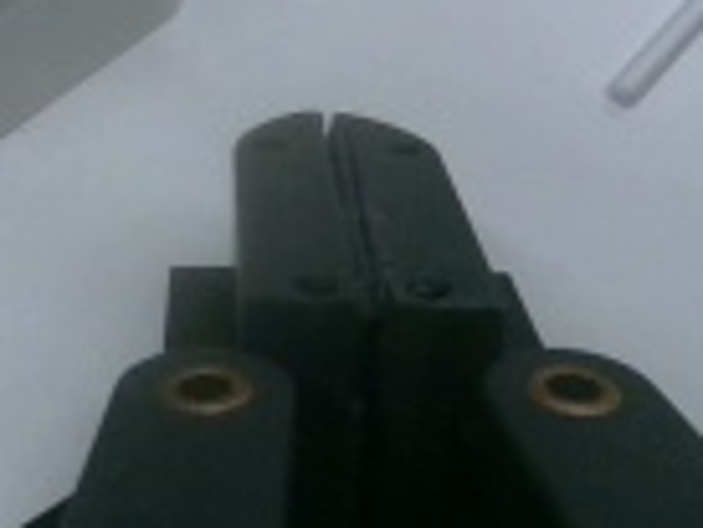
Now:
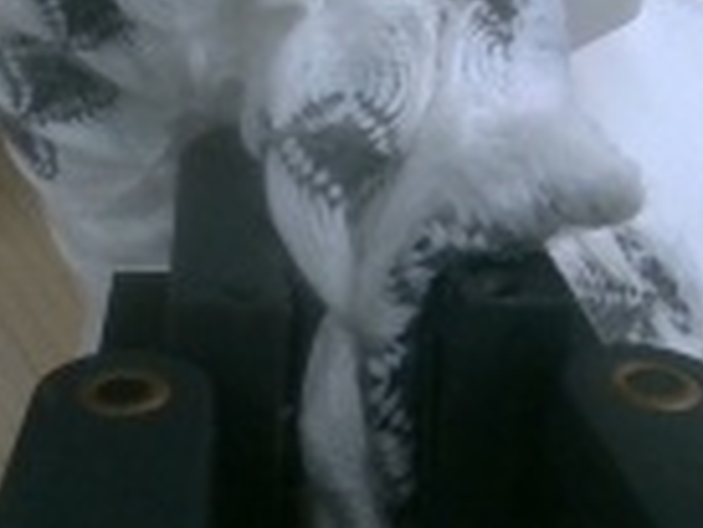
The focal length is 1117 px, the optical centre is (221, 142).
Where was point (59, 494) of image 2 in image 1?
on the gripper
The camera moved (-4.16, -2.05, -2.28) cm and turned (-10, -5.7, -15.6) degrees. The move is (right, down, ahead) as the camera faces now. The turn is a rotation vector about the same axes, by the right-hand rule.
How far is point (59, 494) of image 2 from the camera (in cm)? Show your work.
In image 1: it moves with the camera, so can't triangulate
Estimated depth ≈ 6.0 cm
